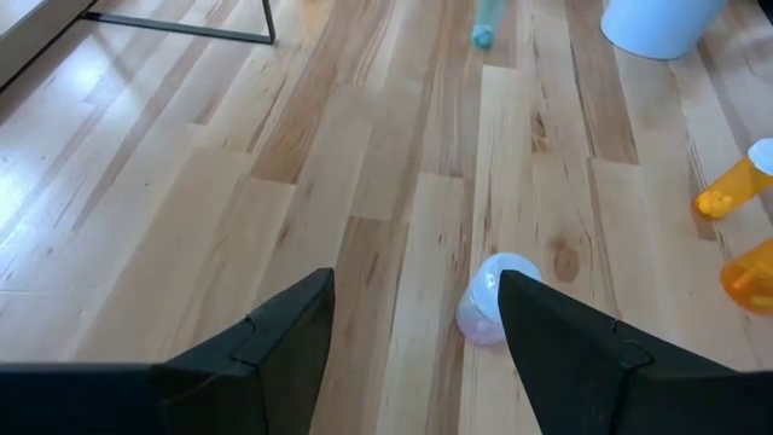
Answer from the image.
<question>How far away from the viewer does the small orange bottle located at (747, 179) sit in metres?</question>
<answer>roughly 0.257 m</answer>
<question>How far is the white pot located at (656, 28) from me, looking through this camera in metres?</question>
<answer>roughly 0.371 m</answer>
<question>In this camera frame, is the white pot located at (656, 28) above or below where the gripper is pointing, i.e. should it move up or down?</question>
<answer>up</answer>
